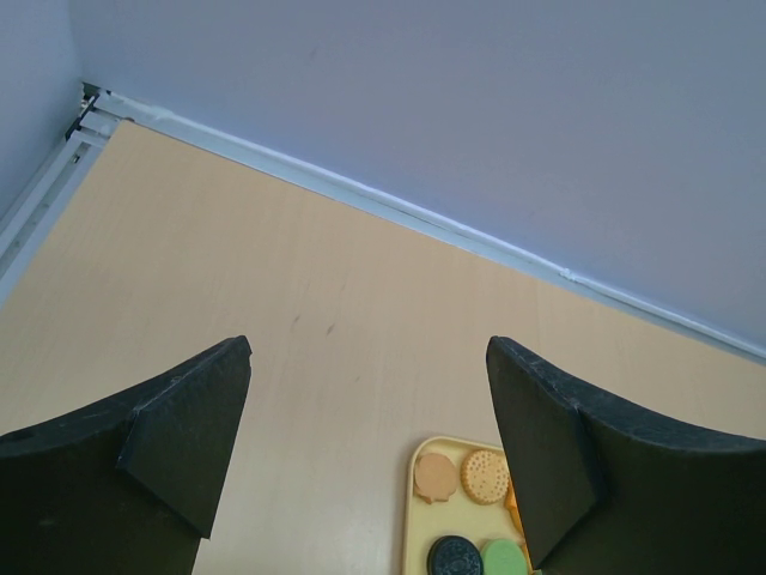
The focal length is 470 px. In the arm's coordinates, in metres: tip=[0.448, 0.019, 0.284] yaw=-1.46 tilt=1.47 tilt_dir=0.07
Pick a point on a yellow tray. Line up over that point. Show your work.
Yellow tray: at (459, 515)
Where the gripper would land: (240, 489)
Offset right in the picture ≈ 0.191 m
Offset up in the picture ≈ -0.008 m
Picture right, in the arm's axes = (cos(yaw), sin(yaw)) = (cos(-1.46), sin(-1.46)) = (0.111, -0.994)
Picture up, in the arm's axes = (-sin(yaw), cos(yaw)) = (0.994, 0.111)
Move = offset right × picture right + offset up × picture up = 0.191 × (0.111, -0.994) + (-0.008) × (0.994, 0.111) = (0.013, -0.191) m
New position = tip + move = (0.448, 0.019) + (0.013, -0.191) = (0.461, -0.172) m
Distance to move = √(0.013² + (-0.191)²) = 0.191 m
Lined up to begin with (within 0.02 m)? 0.191 ≥ 0.02, so no
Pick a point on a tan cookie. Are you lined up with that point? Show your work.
Tan cookie: at (485, 467)
Where the gripper would land: (240, 489)
Offset right in the picture ≈ 0.217 m
Offset up in the picture ≈ 0.032 m
Picture right, in the arm's axes = (cos(yaw), sin(yaw)) = (cos(-1.46), sin(-1.46)) = (0.111, -0.994)
Picture up, in the arm's axes = (-sin(yaw), cos(yaw)) = (0.994, 0.111)
Move = offset right × picture right + offset up × picture up = 0.217 × (0.111, -0.994) + 0.032 × (0.994, 0.111) = (0.056, -0.212) m
New position = tip + move = (0.448, 0.019) + (0.056, -0.212) = (0.504, -0.193) m
Distance to move = √(0.056² + (-0.212)²) = 0.219 m
Lined up (within 0.02 m)? 0.219 ≥ 0.02, so no
